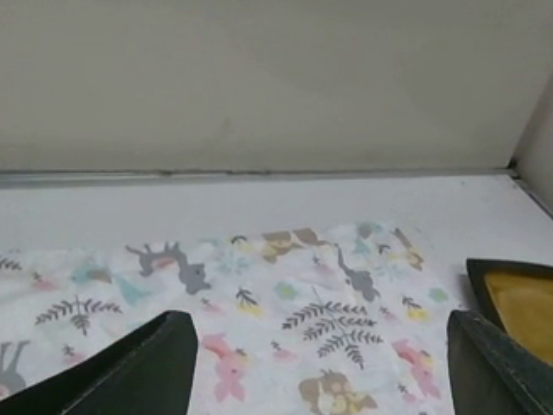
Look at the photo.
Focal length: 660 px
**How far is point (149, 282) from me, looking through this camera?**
Around 674 mm

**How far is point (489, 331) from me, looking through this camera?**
Around 120 mm

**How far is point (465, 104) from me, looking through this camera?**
Around 996 mm

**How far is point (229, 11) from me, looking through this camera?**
Around 759 mm

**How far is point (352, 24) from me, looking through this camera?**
Around 831 mm

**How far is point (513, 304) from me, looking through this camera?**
Around 774 mm

